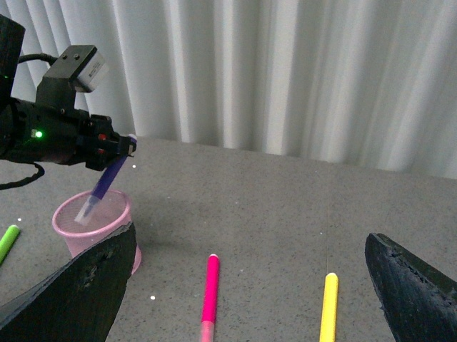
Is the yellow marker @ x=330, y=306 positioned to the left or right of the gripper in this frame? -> Right.
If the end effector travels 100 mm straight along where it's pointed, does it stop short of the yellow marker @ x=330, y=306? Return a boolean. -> True
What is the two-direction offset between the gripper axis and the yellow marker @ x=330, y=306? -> Right by 110 mm, down by 228 mm.
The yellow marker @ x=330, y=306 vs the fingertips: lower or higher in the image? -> Lower.
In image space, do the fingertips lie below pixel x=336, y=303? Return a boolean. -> False.
